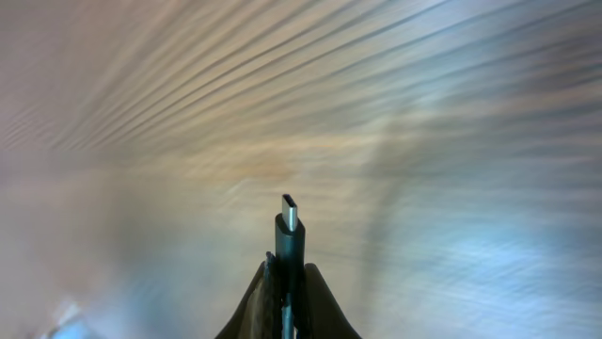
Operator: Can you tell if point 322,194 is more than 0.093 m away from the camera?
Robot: yes
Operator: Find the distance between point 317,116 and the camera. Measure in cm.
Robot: ~16.3 cm
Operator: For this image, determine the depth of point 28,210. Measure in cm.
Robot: ~63.2 cm
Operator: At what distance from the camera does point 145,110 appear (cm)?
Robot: ~25.3 cm
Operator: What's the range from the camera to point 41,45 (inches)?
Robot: ~12.3 in
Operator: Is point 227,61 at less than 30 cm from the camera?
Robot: yes
